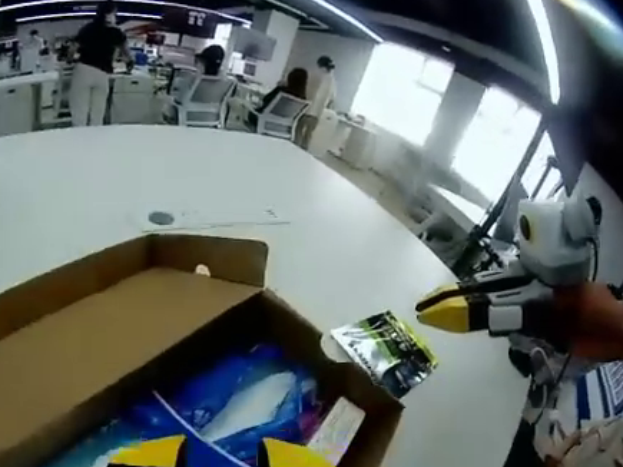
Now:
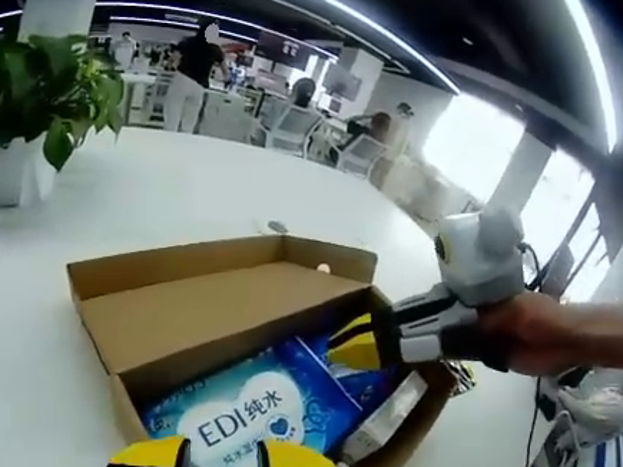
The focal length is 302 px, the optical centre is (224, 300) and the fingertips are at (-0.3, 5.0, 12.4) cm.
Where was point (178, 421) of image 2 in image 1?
out of view
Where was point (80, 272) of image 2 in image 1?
out of view
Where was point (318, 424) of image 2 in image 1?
out of view
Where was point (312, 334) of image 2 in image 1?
[181, 378]
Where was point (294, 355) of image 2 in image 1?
[150, 421]
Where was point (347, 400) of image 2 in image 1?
[236, 466]
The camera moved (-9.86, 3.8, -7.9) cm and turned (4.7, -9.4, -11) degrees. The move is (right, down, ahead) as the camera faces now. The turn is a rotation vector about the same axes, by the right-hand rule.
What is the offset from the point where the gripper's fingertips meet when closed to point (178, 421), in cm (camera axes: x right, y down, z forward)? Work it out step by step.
In image 1: out of view, so can't triangulate
Depth by eye ≈ 21.2 cm
Right of the camera ≈ -3.4 cm
Down from the camera ≈ 9.1 cm
Offset = (right, down, depth) - fingertips = (-3.4, 9.1, 21.2) - (-0.3, 5.0, 12.4) = (-3.1, 4.1, 8.8) cm
Between the fingers? no
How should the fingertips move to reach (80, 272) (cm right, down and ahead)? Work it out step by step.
In image 1: out of view, so can't triangulate
Depth by eye ≈ 27.9 cm
Right of the camera ≈ -14.4 cm
Down from the camera ≈ -2.8 cm
Offset = (right, down, depth) - fingertips = (-14.4, -2.8, 27.9) - (-0.3, 5.0, 12.4) = (-14.1, -7.8, 15.5) cm
Between the fingers? no
